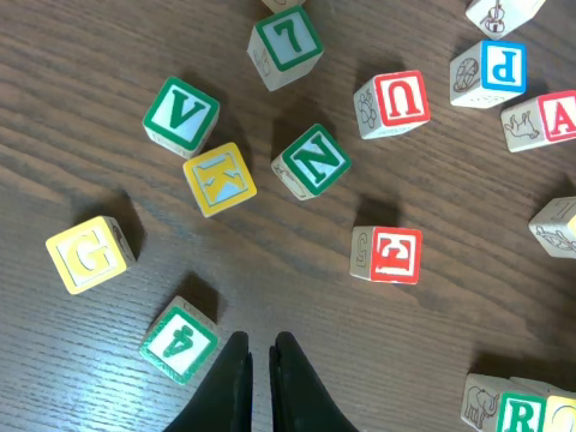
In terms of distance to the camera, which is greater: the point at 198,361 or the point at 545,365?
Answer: The point at 545,365.
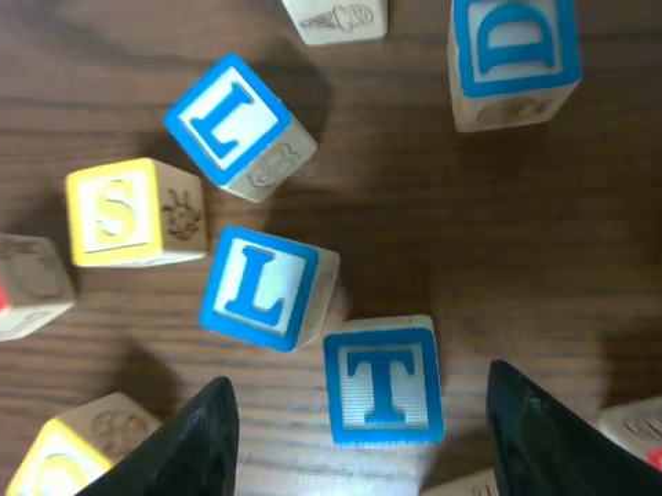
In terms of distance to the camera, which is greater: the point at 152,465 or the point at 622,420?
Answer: The point at 622,420.
